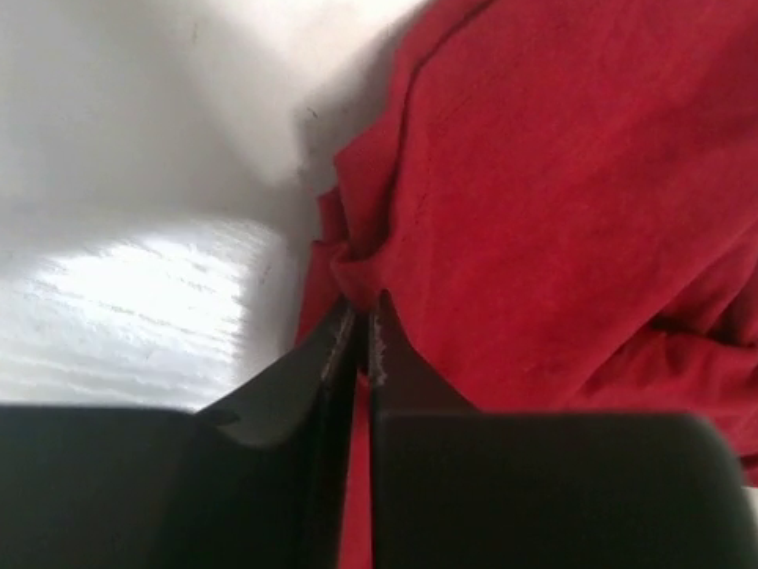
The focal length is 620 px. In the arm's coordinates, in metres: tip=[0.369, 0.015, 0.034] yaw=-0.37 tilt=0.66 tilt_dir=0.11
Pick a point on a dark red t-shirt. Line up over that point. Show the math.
Dark red t-shirt: at (592, 162)
Going straight down, the gripper lands at: (336, 272)
Gap right in the image ≈ 0.089 m
Gap up in the image ≈ 0.008 m
Image right, in the arm's axes = (cos(yaw), sin(yaw)) = (cos(-0.37), sin(-0.37)) = (0.932, -0.362)
Image up, in the arm's axes = (-sin(yaw), cos(yaw)) = (0.362, 0.932)
Move = gap right * image right + gap up * image up = 0.089 * (0.932, -0.362) + 0.008 * (0.362, 0.932) = (0.086, -0.025) m
Goal = tip + move = (0.369, 0.015) + (0.086, -0.025) = (0.455, -0.010) m
Distance to move = sqrt(0.086^2 + (-0.025)^2) = 0.090 m
Already lined up (within 0.02 m)? 0.090 >= 0.02, so no
